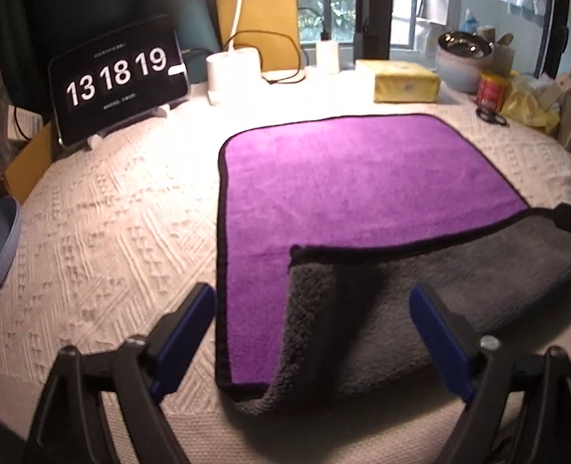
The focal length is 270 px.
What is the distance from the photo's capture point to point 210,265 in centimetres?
19.4

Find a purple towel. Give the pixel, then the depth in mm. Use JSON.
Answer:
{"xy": [356, 176], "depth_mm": 241}

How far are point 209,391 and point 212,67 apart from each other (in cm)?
45.1

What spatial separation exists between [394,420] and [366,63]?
1.503ft

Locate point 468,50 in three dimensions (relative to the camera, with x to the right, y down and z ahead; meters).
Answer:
(0.359, -0.362, 0.355)

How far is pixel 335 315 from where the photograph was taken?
4.99 inches

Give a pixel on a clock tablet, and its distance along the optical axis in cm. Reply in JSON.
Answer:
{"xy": [118, 74], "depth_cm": 34.1}

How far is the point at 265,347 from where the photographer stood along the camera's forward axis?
0.147 meters

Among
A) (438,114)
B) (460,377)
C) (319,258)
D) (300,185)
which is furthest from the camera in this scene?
(438,114)

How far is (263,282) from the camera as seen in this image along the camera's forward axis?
0.582 feet

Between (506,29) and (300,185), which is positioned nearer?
(300,185)

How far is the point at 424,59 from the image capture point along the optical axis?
1.681 meters

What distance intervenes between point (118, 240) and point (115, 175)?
0.121m

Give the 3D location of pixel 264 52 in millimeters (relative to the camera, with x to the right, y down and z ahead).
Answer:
(-45, -327, 417)

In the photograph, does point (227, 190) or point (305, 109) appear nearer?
point (227, 190)

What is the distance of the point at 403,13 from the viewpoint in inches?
64.44

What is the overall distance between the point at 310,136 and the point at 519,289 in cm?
26.2

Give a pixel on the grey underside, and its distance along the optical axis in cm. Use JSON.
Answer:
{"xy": [445, 282], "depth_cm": 15.3}

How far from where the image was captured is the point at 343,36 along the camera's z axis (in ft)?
6.159

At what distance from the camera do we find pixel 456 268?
0.522 ft
